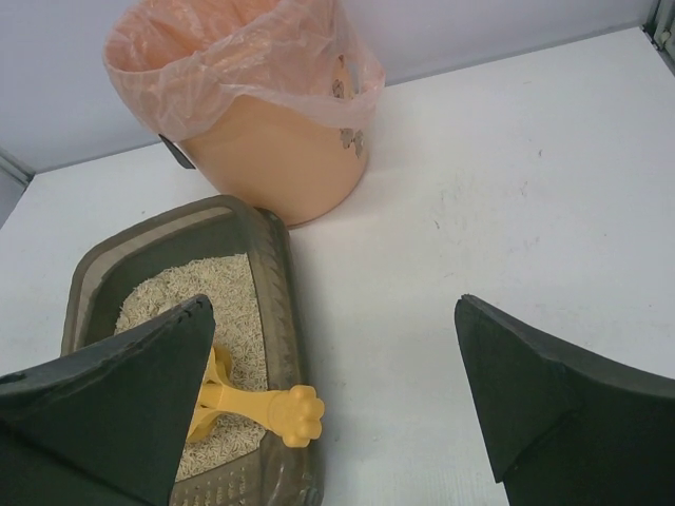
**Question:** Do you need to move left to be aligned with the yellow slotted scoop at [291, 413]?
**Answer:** yes

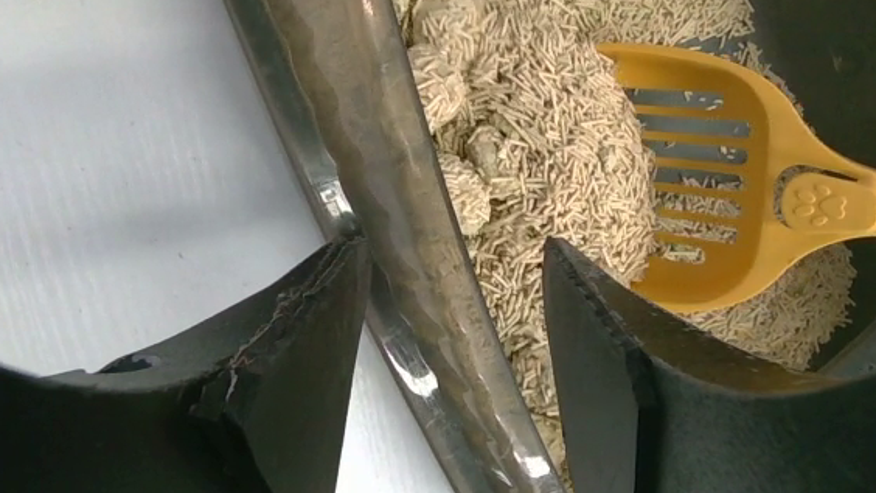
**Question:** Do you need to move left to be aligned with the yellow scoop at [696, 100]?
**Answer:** no

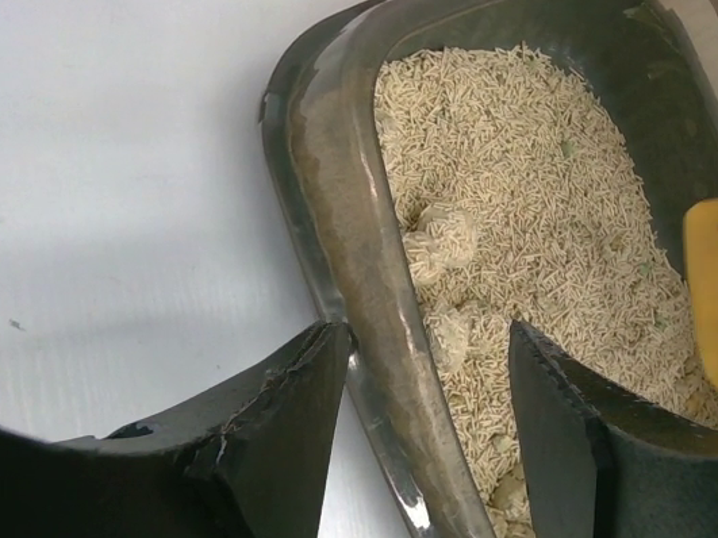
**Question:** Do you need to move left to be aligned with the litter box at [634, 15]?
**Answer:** no

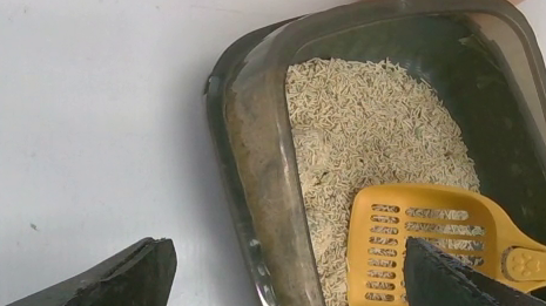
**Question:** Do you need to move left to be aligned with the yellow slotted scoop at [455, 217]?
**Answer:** no

